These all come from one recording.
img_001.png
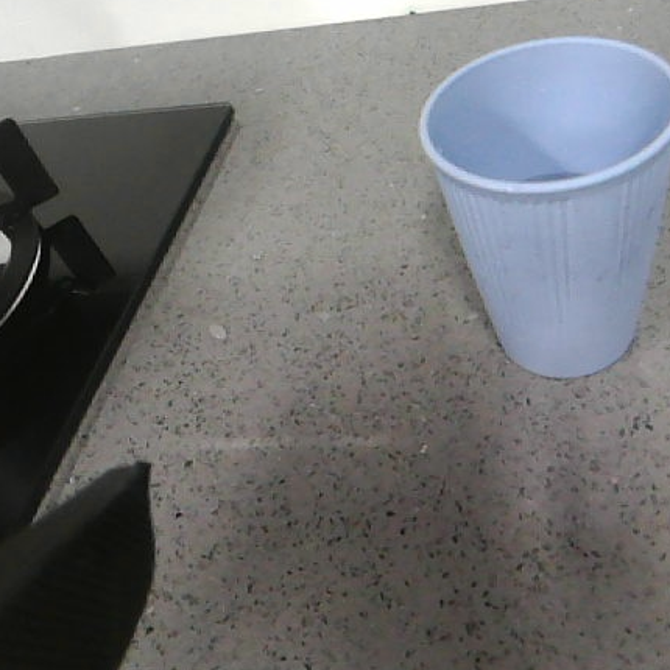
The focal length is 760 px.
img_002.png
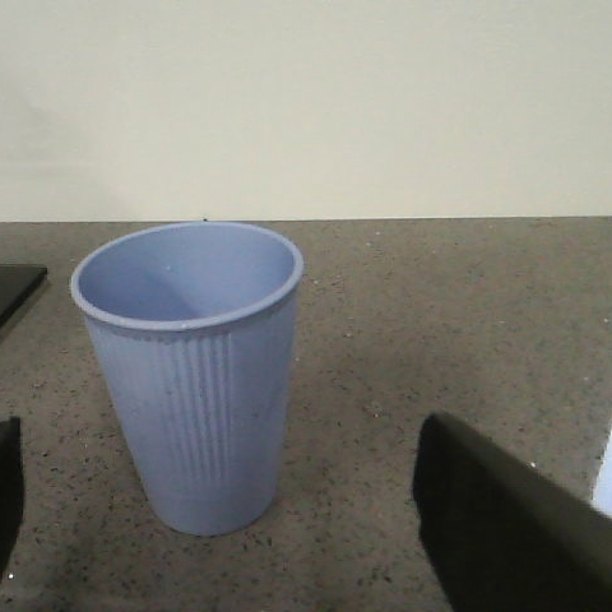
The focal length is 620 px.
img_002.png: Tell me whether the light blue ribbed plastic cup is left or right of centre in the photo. left
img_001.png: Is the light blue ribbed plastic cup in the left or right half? right
